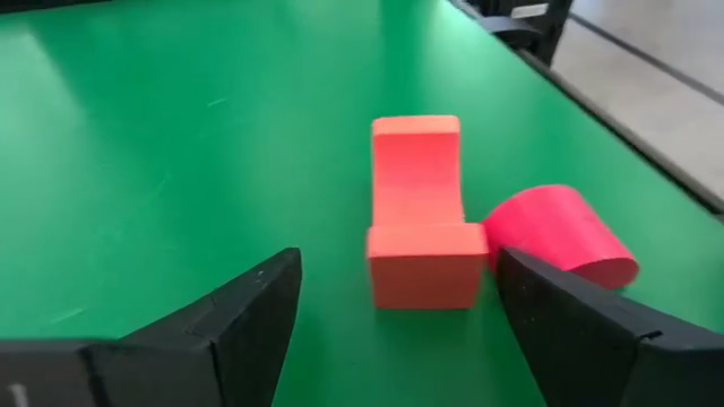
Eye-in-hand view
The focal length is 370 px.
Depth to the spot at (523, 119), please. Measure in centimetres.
17.3
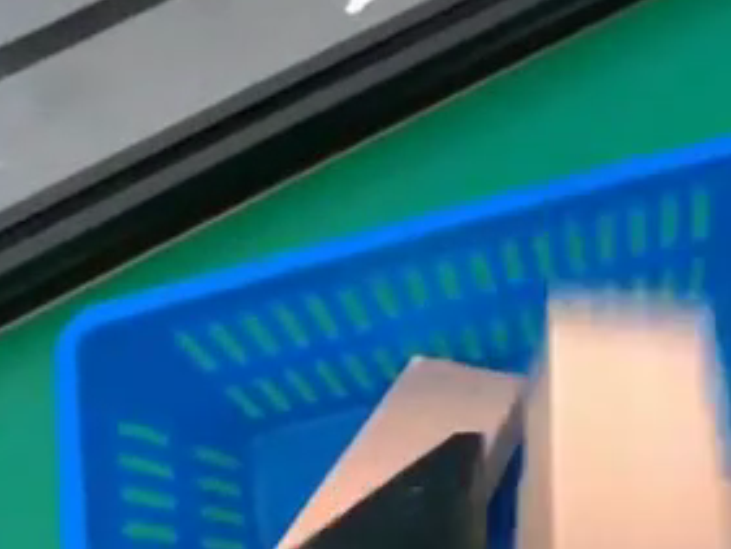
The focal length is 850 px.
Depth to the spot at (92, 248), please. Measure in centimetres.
25.8
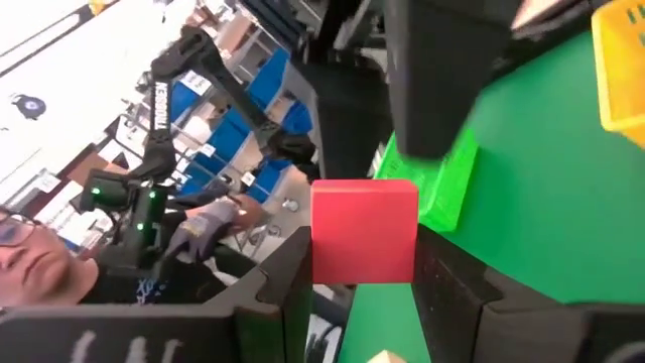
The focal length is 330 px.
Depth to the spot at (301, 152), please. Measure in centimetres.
69.2
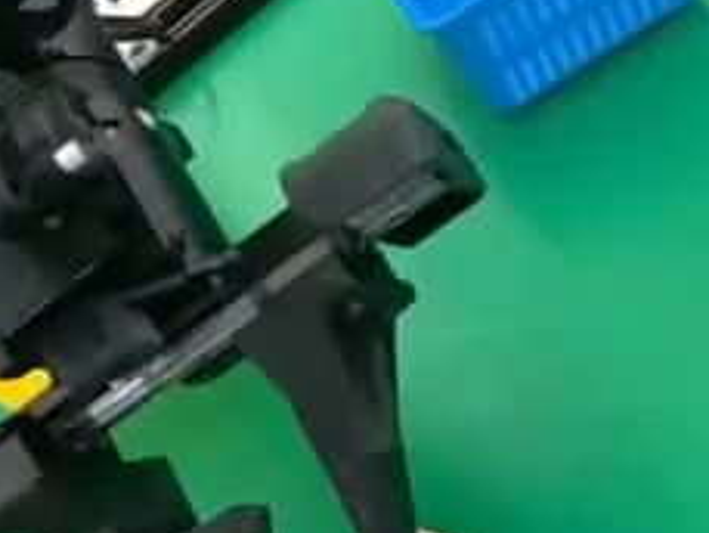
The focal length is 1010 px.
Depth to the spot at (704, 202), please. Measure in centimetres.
32.1
